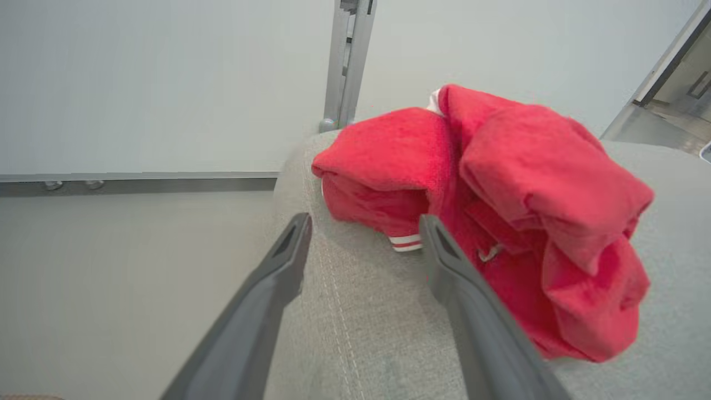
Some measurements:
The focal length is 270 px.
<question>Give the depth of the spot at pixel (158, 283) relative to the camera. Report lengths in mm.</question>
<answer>529 millimetres</answer>
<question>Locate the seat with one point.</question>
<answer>(360, 333)</answer>
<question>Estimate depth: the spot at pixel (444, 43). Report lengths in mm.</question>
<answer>622 millimetres</answer>
